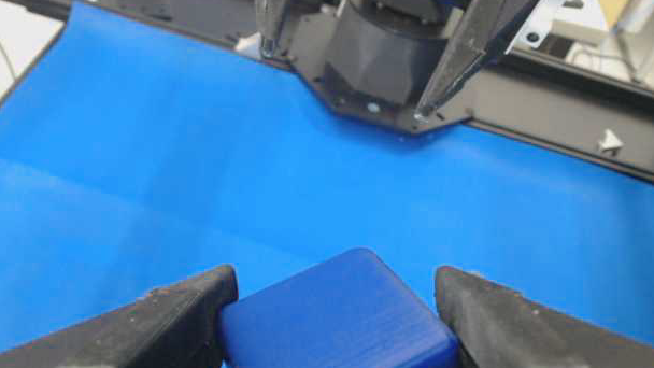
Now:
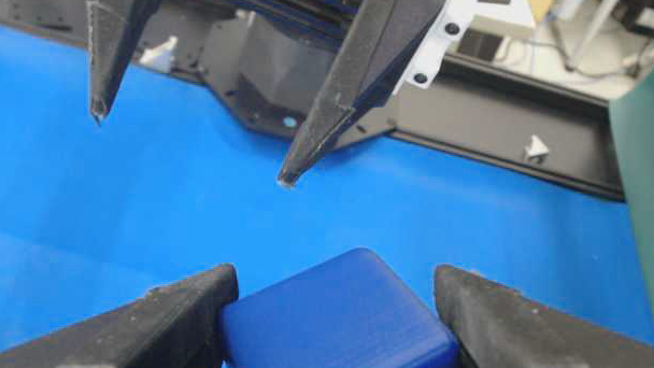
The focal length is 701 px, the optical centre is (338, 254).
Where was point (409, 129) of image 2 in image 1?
[486, 119]
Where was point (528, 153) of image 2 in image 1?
[602, 146]
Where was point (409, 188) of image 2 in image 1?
[485, 174]
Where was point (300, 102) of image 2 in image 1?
[384, 89]
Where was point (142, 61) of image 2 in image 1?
[237, 49]
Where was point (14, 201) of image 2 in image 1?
[124, 169]
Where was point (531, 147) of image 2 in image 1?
[605, 141]
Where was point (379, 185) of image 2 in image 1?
[457, 170]
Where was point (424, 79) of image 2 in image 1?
[536, 38]
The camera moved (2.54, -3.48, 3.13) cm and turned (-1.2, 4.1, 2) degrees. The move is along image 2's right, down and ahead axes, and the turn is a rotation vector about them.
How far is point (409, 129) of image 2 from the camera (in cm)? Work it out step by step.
Match in image 1: (486, 119)
Lens distortion: small
Corrected for the turn = (486, 119) rotated by (1.2, -4.1, -2) degrees = (430, 101)
Disparity in y = 101 - 129 = -28 px
Pixels from centre = 101 - 254 = -153 px
Depth = (focal length * move down - pixels from centre * move ahead) / disparity = (701 * (-3.48) - (-153) * 3.13) / (-28) = (-2439.48 - (-478.89)) / (-28) = -1960.59 / (-28) = 70.0 cm
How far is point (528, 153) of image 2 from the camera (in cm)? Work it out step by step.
Match in image 1: (602, 146)
Lens distortion: small
Corrected for the turn = (602, 146) rotated by (1.2, -4.1, -2) degrees = (543, 126)
Disparity in y = 126 - 153 = -27 px
Pixels from centre = 126 - 254 = -128 px
Depth = (focal length * move down - pixels from centre * move ahead) / disparity = (701 * (-3.48) - (-128) * 3.13) / (-27) = (-2439.48 - (-400.64)) / (-27) = -2038.84 / (-27) = 75.5 cm
